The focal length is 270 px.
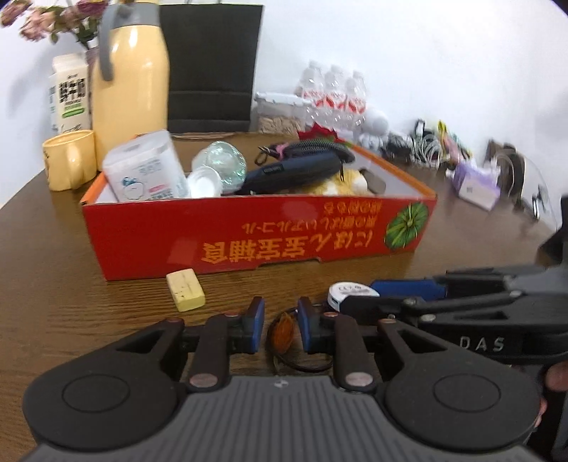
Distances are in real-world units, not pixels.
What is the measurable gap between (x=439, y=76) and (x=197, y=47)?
76.8 centimetres

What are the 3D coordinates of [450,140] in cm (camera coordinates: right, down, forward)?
(59.2, -34.2, 75.2)

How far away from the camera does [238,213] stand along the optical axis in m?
0.184

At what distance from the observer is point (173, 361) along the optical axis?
0.248 ft

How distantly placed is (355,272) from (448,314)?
139mm

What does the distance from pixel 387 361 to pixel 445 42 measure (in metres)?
1.019

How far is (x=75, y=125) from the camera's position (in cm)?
36.6

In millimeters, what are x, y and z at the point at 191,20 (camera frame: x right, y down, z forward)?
(-185, -439, 380)

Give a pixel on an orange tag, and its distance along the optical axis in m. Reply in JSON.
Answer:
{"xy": [282, 328], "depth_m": 0.163}

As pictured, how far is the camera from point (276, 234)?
0.206 metres

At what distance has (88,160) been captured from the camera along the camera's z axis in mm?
326

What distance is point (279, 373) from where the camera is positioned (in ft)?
0.482

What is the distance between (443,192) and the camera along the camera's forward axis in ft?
1.732

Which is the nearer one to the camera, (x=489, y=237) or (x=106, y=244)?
(x=106, y=244)

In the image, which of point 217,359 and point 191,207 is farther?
point 191,207

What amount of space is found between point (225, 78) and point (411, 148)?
58.4 centimetres

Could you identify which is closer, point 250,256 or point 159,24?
point 250,256

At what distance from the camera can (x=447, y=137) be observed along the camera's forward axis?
75.1 centimetres
